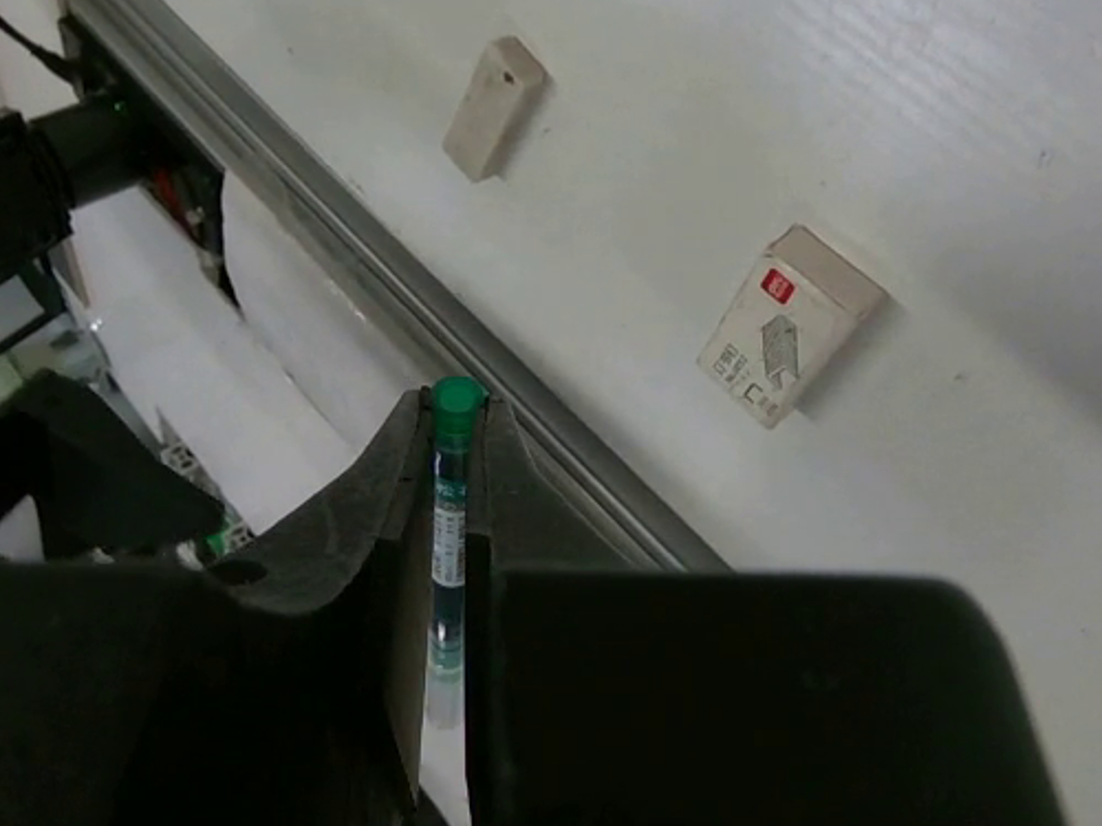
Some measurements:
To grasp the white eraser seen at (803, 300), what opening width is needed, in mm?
29 millimeters.
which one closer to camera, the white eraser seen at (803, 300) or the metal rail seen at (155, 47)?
The white eraser.
